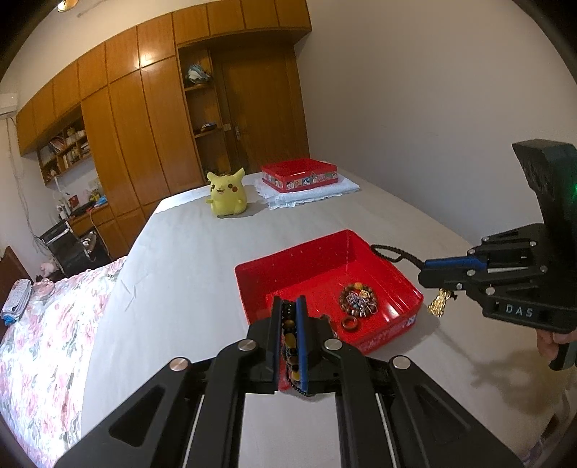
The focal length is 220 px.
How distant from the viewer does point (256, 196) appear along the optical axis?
865 mm

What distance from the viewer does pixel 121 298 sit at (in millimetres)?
449

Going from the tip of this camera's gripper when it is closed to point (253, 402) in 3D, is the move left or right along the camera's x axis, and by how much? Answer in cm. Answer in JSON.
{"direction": "left", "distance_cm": 4.9}

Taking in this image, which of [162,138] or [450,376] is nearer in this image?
[450,376]

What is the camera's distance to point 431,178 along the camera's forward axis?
102.3cm

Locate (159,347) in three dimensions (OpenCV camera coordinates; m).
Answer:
(-0.242, 0.192, 0.332)

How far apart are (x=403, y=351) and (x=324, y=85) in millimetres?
2267

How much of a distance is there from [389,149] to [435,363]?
1.412 meters

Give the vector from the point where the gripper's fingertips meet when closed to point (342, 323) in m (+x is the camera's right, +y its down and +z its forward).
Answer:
(0.088, 0.093, 0.208)

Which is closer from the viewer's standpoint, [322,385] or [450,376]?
[322,385]

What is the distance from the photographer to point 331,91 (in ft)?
5.464

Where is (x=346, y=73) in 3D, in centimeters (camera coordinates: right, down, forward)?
(46.6, -137.7, 133.4)

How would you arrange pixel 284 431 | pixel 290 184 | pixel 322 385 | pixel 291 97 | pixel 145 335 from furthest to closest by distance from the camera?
1. pixel 291 97
2. pixel 290 184
3. pixel 145 335
4. pixel 284 431
5. pixel 322 385

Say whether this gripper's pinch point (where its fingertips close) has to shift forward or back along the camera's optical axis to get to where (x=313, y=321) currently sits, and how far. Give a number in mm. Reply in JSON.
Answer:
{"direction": "back", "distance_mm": 33}

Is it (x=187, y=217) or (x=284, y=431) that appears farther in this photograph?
(x=187, y=217)

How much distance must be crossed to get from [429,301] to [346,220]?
34.3cm

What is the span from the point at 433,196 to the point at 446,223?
0.575 feet

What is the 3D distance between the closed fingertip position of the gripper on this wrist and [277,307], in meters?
0.024

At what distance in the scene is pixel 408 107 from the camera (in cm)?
95.4

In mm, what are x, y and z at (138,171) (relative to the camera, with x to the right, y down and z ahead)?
(-1471, -720, 1721)

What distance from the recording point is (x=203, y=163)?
2153mm

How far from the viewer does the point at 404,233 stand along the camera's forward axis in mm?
534

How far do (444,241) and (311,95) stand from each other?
7.623ft

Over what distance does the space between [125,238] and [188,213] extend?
1832 millimetres

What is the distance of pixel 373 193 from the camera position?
2.512 ft

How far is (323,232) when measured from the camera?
0.587 meters

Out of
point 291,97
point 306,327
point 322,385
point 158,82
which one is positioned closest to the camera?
point 322,385
